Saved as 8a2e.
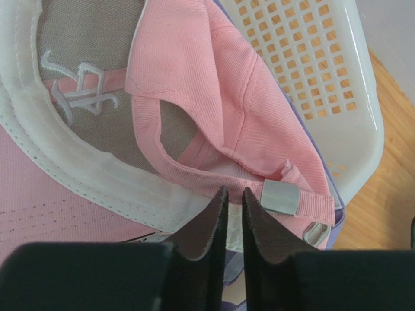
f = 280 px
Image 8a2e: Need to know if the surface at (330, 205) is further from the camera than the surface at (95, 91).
no
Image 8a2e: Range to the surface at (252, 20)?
26.1 centimeters
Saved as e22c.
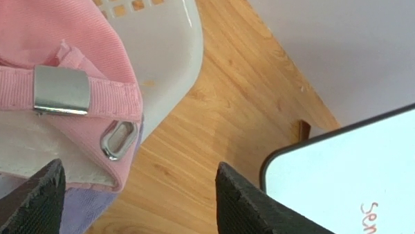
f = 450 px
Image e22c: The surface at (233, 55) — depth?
55.5 centimeters
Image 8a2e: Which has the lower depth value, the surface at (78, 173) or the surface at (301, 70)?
the surface at (78, 173)
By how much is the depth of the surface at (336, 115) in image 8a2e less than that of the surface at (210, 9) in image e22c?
26.5 centimeters
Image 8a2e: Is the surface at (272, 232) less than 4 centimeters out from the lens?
no
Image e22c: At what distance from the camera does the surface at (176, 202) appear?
44.2 centimeters
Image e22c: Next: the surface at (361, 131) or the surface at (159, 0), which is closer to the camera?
the surface at (159, 0)
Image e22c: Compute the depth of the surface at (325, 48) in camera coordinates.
67.0 centimeters
